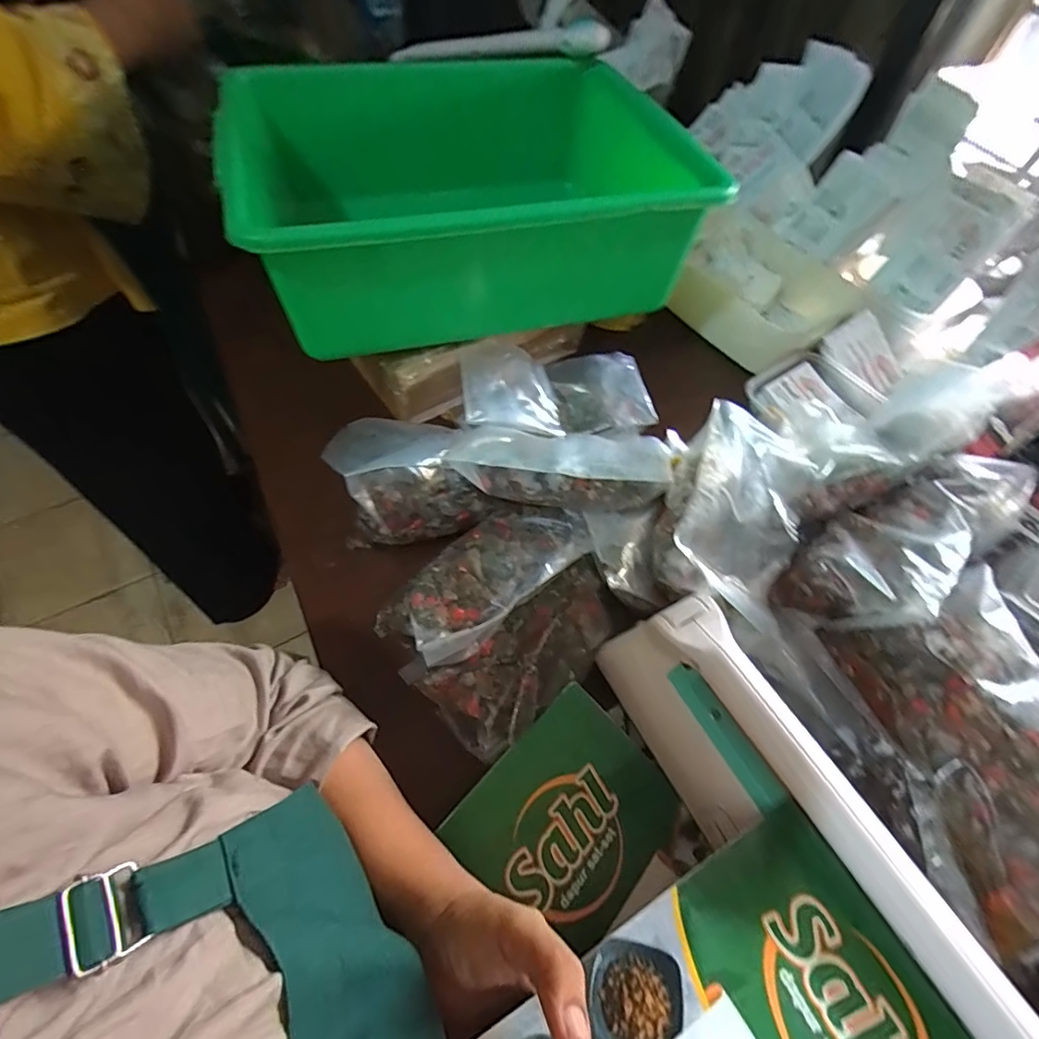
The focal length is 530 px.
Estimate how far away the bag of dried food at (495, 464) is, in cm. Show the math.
Endpoints: (321, 457), (672, 457)
Physical size ≈ 29.6 cm
Size in pixels = 672 - 321 = 351 px
Distance from the camera = focal length · physical size / size in pixels = 530 · 29.6 / 351 = 44.7 cm
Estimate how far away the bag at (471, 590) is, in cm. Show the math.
Endpoints: (418, 657), (577, 518)
Physical size ≈ 16.3 cm
Size in pixels = √((577 - 418)² + (657 - 518)²) = 211 px
Distance from the camera = focal length · physical size / size in pixels = 530 · 16.3 / 211 = 40.9 cm
